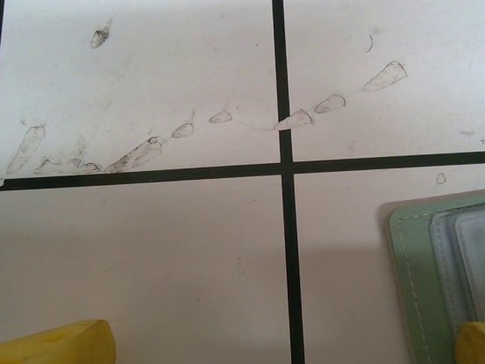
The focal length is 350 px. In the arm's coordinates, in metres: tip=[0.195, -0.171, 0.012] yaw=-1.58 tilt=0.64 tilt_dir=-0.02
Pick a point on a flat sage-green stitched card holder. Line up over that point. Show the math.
Flat sage-green stitched card holder: pixel (416, 290)
Going straight down, the gripper lands at: (283, 333)
Gap right in the picture ≈ 0.040 m
Gap up in the picture ≈ 0.012 m
Picture right, in the arm's axes = (cos(yaw), sin(yaw)) = (cos(-1.58), sin(-1.58)) = (-0.009, -1.000)
Picture up, in the arm's axes = (-sin(yaw), cos(yaw)) = (1.000, -0.009)
Move = gap right × picture right + gap up × picture up = 0.040 × (-0.009, -1.000) + 0.012 × (1.000, -0.009) = (0.012, -0.040) m
Goal = tip + move = (0.195, -0.171) + (0.012, -0.040) = (0.207, -0.211) m
Distance to move = √(0.012² + (-0.040)²) = 0.042 m
Lined up already (within 0.02 m)? 0.042 ≥ 0.02, so no
